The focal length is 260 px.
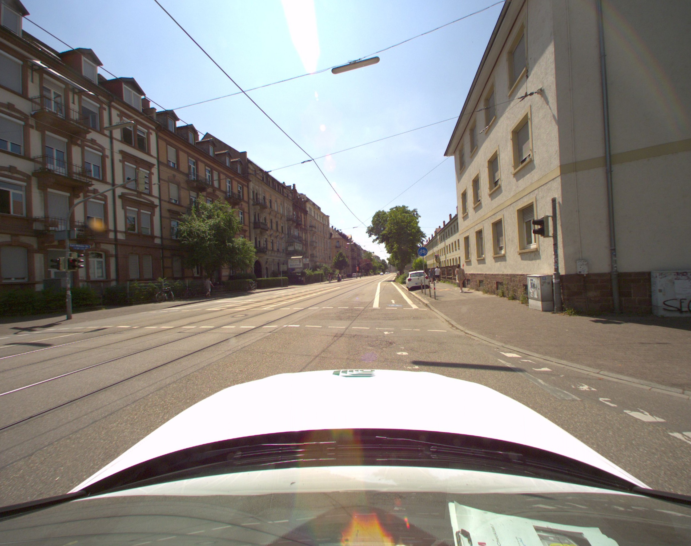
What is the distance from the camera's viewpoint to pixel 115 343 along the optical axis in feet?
22.9

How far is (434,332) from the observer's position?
6.66m

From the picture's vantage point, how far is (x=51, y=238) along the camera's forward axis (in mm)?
15616

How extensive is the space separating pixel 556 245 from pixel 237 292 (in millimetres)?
26179

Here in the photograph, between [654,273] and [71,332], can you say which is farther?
[71,332]

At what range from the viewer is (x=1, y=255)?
46.7 ft

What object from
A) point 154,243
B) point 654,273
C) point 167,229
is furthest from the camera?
point 167,229

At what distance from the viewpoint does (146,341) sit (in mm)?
6980

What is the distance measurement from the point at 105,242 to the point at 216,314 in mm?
14771

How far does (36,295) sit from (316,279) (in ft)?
118

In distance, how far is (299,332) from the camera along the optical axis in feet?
22.8

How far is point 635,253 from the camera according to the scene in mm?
6584

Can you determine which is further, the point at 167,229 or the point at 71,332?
the point at 167,229

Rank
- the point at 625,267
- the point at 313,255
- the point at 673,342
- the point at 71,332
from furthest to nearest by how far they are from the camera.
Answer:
the point at 313,255, the point at 71,332, the point at 625,267, the point at 673,342

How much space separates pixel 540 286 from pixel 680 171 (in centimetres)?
389

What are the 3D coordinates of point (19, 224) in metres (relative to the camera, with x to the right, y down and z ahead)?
(-19.24, -2.70, 15.05)

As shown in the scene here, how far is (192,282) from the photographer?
76.3 feet

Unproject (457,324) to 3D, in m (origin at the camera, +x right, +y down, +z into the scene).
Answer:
(3.14, 1.55, 7.60)

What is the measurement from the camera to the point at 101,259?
20.8 metres

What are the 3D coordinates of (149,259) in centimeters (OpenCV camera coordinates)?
(-1772, -104, 2282)

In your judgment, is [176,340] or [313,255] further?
[313,255]

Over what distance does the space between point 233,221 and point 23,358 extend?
2088 centimetres

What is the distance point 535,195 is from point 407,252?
27726 mm
